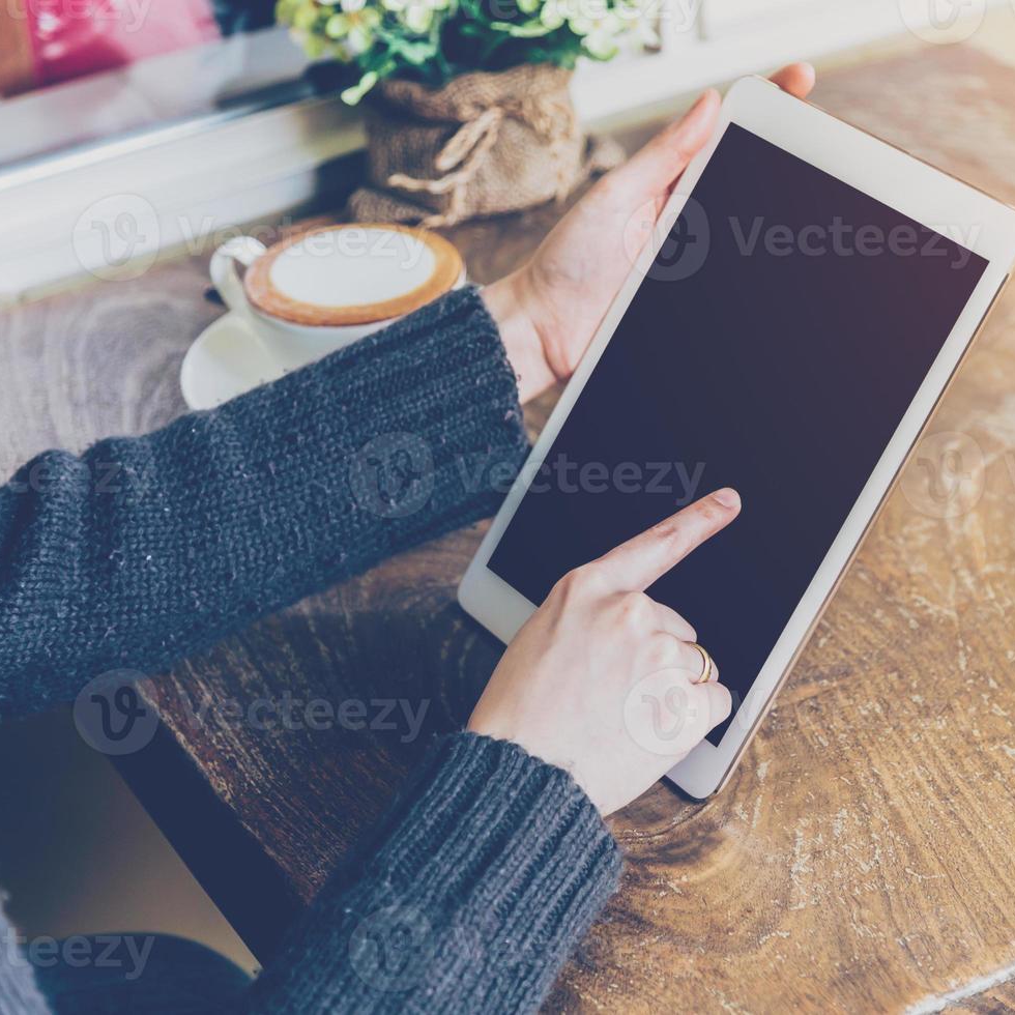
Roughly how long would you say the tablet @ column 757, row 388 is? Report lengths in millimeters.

235 mm.

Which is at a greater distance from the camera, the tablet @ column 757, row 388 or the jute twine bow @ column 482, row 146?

The jute twine bow.

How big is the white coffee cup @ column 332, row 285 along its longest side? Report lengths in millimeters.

98 mm.

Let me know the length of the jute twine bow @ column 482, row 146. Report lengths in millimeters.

90 mm.

